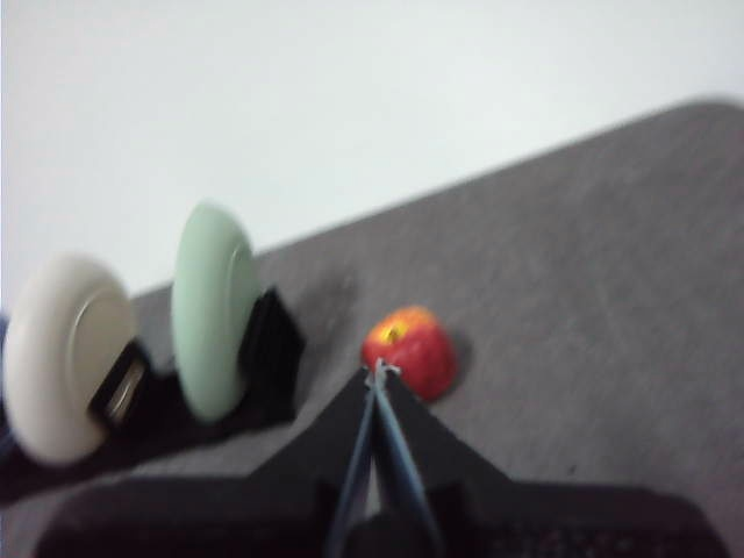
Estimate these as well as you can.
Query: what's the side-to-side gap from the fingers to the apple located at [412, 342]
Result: Right by 0.024 meters.
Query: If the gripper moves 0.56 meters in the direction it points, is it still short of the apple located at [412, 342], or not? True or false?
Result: False.
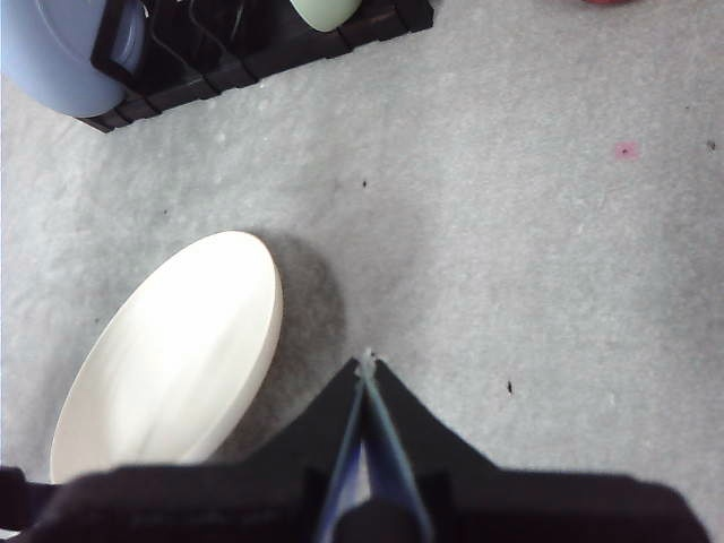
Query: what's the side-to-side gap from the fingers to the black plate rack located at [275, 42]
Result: Left by 0.076 meters.
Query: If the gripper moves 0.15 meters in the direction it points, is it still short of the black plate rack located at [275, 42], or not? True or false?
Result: True.
